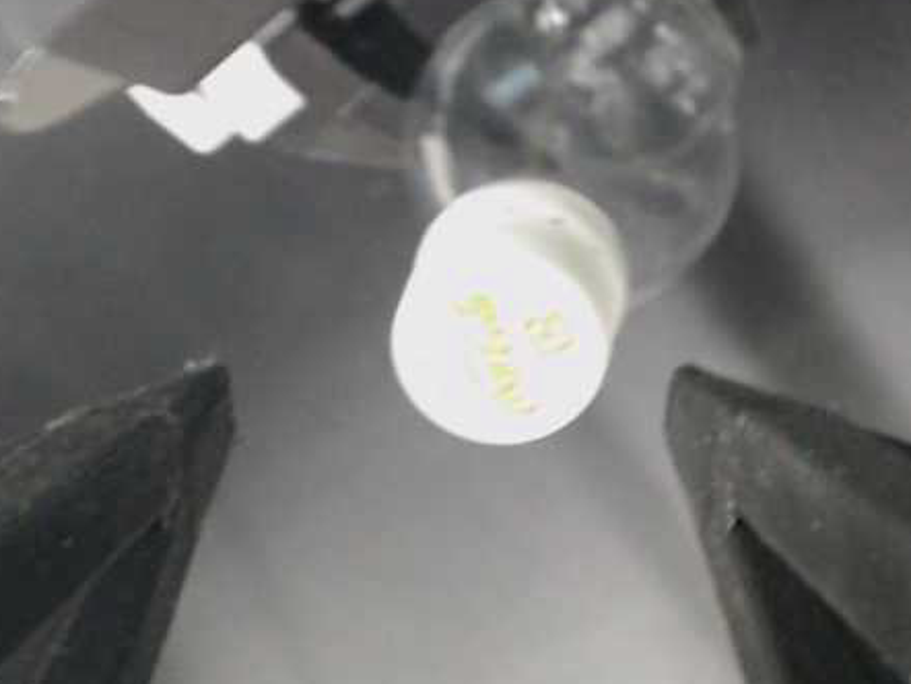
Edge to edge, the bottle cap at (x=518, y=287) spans 0.03 meters.
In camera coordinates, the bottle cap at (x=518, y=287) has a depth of 0.19 meters.
